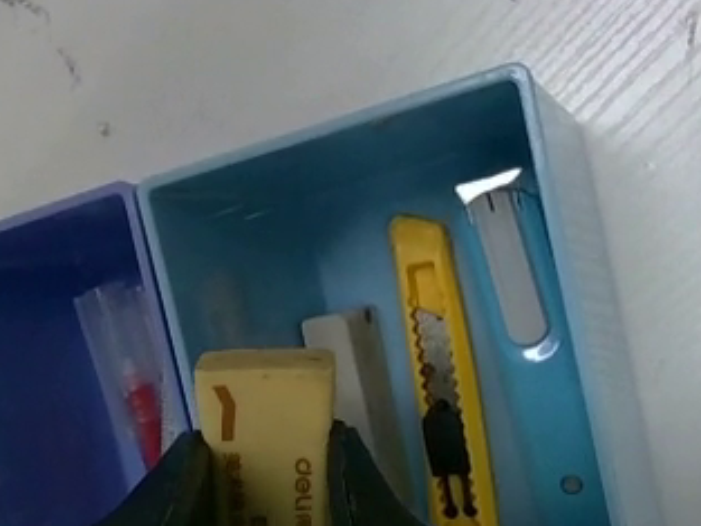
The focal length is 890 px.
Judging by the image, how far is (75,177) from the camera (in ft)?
0.866

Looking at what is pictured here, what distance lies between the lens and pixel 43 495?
222mm

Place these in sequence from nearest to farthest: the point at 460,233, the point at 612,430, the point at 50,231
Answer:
the point at 612,430 → the point at 50,231 → the point at 460,233

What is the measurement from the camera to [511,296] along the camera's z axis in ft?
0.667

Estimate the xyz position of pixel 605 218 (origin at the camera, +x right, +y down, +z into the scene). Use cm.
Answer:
(5.9, -1.0, 20.9)

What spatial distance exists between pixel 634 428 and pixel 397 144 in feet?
0.264

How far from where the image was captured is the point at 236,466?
0.133 m

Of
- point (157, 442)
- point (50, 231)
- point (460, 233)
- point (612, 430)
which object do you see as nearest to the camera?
point (612, 430)

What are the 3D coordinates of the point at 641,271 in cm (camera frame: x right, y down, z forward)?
(6.7, 0.2, 20.7)

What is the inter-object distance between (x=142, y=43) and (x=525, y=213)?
0.400 ft

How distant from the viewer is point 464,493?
21.0cm

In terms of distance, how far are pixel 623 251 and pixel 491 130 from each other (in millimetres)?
51

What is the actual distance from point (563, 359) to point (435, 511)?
4.8 cm

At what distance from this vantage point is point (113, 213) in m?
0.187

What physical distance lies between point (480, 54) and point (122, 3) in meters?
0.106

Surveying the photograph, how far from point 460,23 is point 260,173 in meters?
0.076

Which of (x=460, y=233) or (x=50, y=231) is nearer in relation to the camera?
(x=50, y=231)

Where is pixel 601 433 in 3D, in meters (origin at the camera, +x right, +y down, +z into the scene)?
(0.041, 0.028, 0.144)

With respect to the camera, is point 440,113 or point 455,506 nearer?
point 440,113

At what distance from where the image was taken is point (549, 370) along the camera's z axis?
0.206 m

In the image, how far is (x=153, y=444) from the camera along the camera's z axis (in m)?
0.242

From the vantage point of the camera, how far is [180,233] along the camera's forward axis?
173 mm

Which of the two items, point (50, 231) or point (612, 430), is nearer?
point (612, 430)
